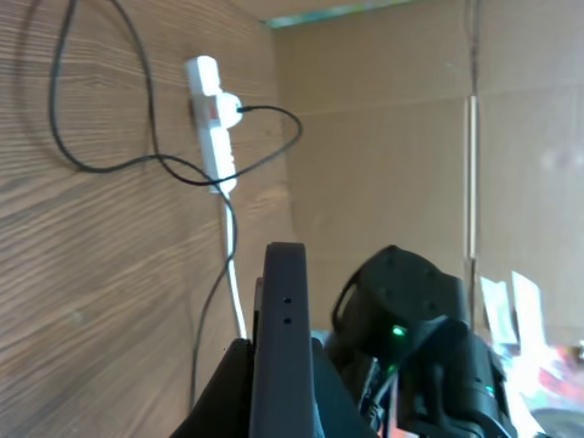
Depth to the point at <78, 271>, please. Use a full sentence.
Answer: Seen from the camera, the point at <78, 271> lies at a depth of 36.6 centimetres.
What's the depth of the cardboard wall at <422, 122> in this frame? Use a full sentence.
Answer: From the lens, the cardboard wall at <422, 122> is about 90.4 centimetres away.
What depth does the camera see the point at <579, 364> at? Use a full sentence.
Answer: The point at <579, 364> sits 95.5 centimetres from the camera.
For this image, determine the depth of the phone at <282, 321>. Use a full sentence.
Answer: The phone at <282, 321> sits 8.5 centimetres from the camera.
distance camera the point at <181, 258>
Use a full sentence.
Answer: Looking through the camera, the point at <181, 258> is about 54.2 centimetres away.
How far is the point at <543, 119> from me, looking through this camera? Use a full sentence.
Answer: From the viewpoint of this photo, the point at <543, 119> is 84.3 centimetres away.
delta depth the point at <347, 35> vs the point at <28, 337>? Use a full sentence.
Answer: The additional distance from the camera to the point at <347, 35>, beyond the point at <28, 337>, is 58.9 centimetres.
